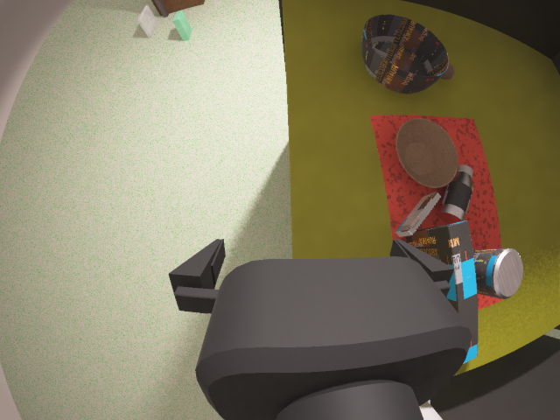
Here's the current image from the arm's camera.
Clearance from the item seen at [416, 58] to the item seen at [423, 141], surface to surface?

Around 0.06 m

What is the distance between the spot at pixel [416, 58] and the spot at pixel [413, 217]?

Around 0.35 m

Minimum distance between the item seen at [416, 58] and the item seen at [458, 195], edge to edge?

Around 0.15 m

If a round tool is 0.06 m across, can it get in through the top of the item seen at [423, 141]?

Yes

